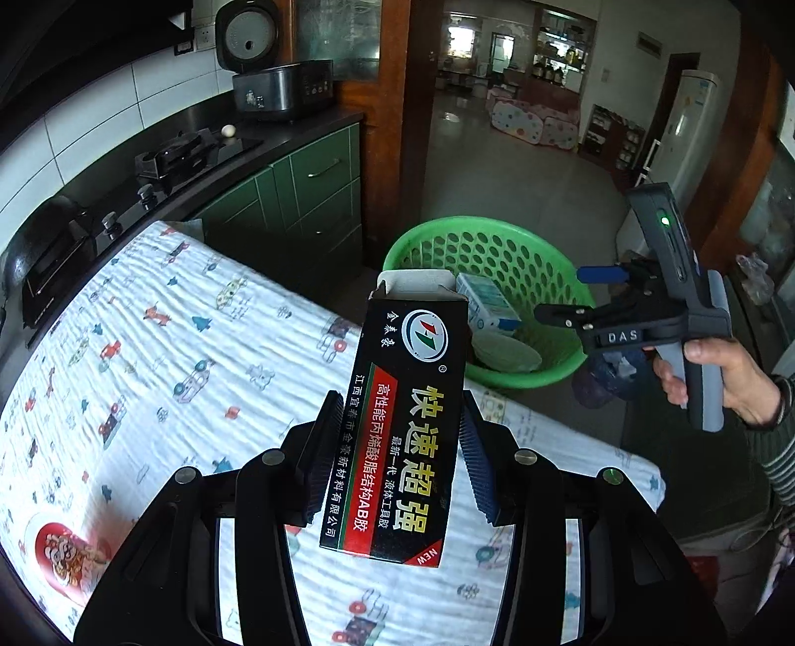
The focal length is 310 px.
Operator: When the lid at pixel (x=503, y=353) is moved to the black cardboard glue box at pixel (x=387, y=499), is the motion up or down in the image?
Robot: Down
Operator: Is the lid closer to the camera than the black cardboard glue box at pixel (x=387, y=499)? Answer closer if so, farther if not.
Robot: Farther
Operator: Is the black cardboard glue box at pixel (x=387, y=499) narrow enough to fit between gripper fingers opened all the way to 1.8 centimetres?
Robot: No
